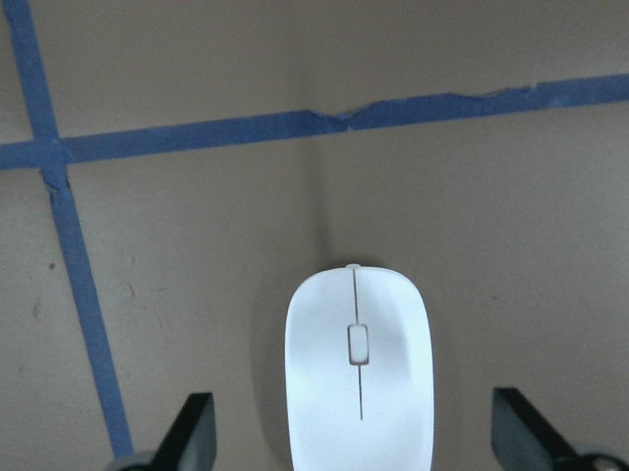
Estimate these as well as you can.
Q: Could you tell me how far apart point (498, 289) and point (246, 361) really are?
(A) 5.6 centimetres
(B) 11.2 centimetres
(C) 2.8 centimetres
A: (B) 11.2 centimetres
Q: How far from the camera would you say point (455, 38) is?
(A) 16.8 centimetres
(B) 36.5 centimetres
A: (A) 16.8 centimetres
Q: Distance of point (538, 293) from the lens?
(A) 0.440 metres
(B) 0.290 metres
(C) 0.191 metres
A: (C) 0.191 metres
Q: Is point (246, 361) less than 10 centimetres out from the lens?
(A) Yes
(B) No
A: (B) No
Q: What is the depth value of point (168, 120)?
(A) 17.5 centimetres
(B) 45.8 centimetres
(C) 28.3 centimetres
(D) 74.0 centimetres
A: (A) 17.5 centimetres
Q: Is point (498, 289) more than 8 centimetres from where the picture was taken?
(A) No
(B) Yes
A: (B) Yes
